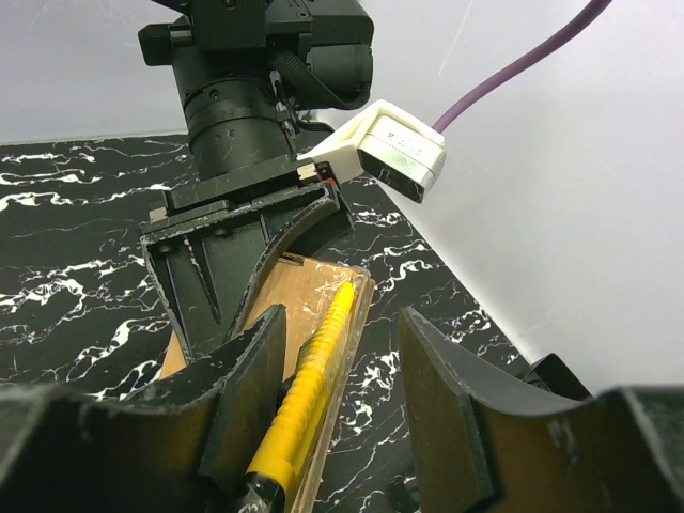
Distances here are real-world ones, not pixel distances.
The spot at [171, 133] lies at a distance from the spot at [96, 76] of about 0.127 m.
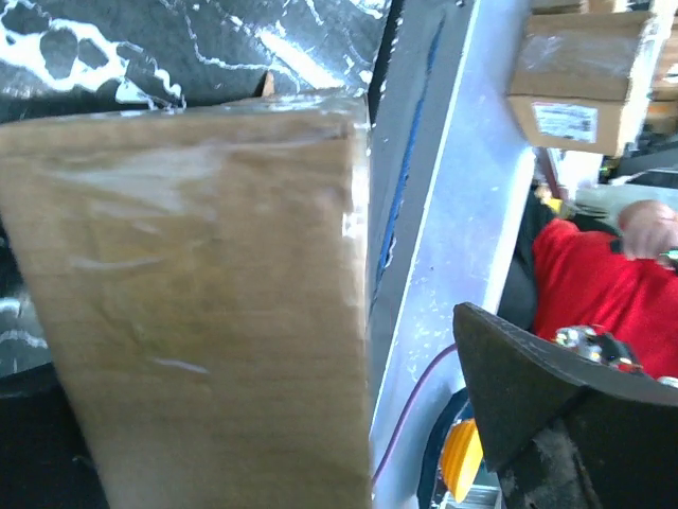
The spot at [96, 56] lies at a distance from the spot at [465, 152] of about 0.397 m.
